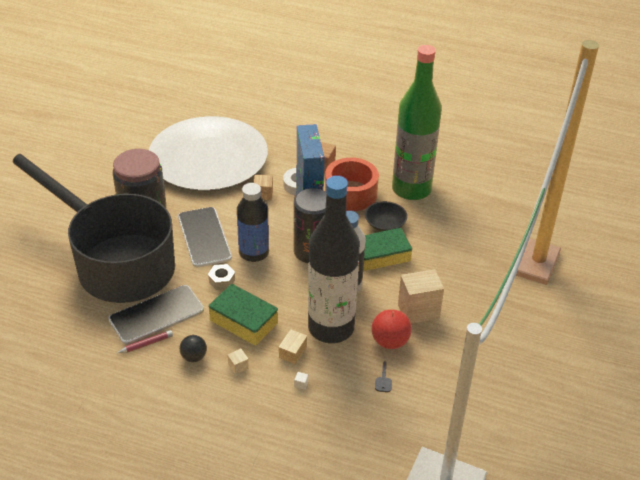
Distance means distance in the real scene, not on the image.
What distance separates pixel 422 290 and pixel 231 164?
521 mm

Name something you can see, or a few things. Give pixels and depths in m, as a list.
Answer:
- block [421, 296]: 1.542 m
- jar [139, 174]: 1.675 m

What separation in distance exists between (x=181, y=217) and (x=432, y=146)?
0.469m

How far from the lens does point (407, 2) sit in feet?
7.706

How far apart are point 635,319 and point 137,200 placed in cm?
85.9

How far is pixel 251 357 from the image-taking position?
152.3 cm

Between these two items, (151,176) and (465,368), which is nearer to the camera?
(465,368)

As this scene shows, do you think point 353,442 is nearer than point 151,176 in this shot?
Yes

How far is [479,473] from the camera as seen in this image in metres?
1.357

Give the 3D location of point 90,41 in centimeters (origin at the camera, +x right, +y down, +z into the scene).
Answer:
(-51.9, -44.9, 219.2)

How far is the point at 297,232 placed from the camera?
1.640 metres

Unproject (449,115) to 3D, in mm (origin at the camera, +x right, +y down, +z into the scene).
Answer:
(268, -258, 2009)

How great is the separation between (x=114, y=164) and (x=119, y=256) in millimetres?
162

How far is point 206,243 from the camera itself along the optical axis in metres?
1.700

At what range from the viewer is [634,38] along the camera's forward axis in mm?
2247

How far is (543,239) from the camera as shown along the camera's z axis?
1633mm

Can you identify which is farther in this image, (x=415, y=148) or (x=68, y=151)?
(x=68, y=151)

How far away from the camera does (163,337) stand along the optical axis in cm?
153.9
